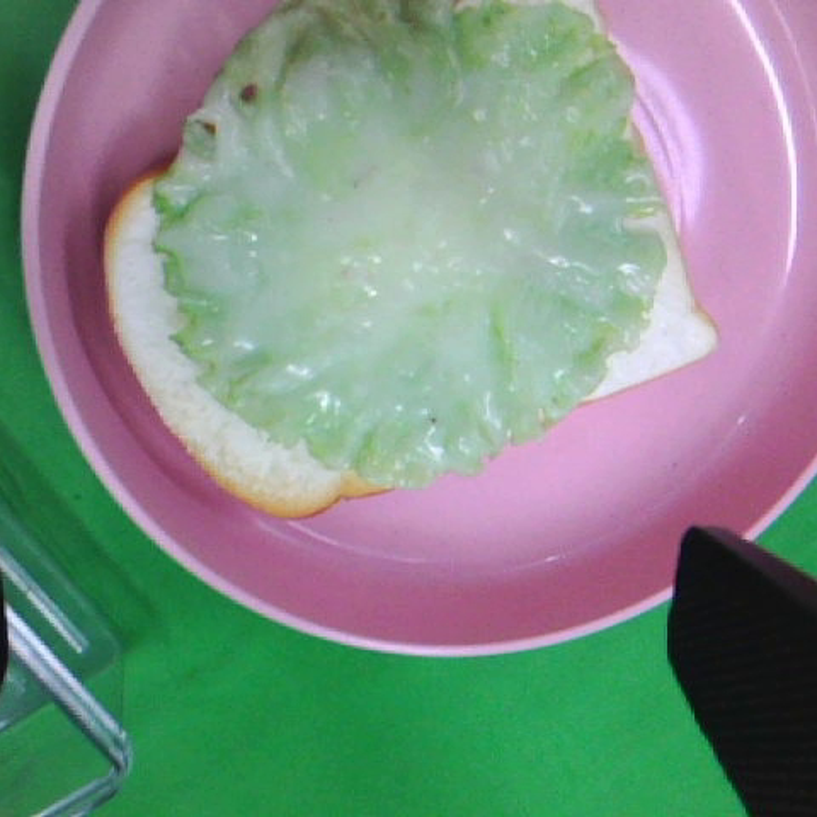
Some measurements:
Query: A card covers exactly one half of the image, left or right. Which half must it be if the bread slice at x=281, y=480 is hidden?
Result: left
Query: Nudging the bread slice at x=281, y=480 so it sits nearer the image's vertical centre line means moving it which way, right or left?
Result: right
